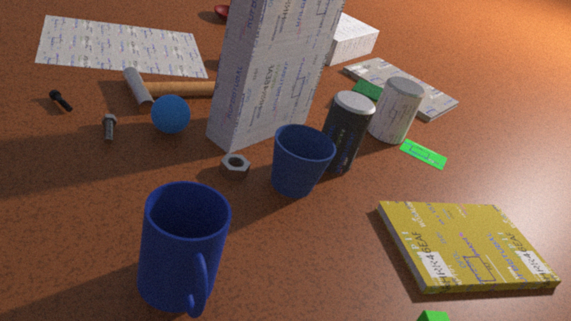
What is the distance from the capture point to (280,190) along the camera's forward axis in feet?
2.14

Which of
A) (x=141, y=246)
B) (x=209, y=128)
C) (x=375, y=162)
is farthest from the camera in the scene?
(x=375, y=162)

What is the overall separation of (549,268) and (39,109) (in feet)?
2.56

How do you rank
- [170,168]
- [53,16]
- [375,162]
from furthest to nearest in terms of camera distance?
[53,16]
[375,162]
[170,168]

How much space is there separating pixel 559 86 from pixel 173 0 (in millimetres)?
1221

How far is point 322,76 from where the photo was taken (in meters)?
1.03

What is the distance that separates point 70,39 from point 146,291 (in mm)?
608

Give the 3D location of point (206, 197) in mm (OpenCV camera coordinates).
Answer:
(-82, 38, 469)

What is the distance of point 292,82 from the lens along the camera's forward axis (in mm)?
723

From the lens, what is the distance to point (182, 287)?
0.44m

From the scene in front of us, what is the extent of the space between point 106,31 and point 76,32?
6.0 centimetres

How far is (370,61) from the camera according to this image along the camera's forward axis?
1155 millimetres

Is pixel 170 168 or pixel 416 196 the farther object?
pixel 416 196

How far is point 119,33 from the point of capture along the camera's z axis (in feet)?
3.08

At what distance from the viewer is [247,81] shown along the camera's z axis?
0.63 metres

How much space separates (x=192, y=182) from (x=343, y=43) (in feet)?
2.39

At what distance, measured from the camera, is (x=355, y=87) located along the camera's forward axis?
934 millimetres

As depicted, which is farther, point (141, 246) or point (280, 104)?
point (280, 104)

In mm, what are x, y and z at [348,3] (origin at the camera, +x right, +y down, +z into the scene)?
(222, -556, 1602)

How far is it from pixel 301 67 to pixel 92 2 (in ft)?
1.96

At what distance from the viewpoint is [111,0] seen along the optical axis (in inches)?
41.89

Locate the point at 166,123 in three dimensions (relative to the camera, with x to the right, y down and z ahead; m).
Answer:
(-0.176, -0.055, 0.668)

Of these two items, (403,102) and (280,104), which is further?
(403,102)
